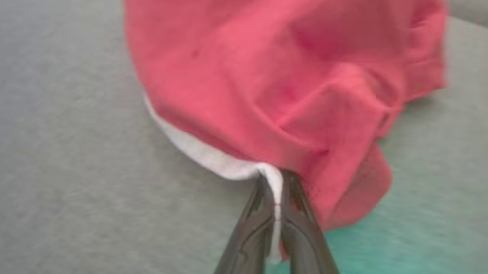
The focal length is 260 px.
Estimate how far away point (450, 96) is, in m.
0.16
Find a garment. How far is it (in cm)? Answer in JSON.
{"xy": [284, 34], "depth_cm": 9.9}
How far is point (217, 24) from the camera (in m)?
0.11
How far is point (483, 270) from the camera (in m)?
0.10
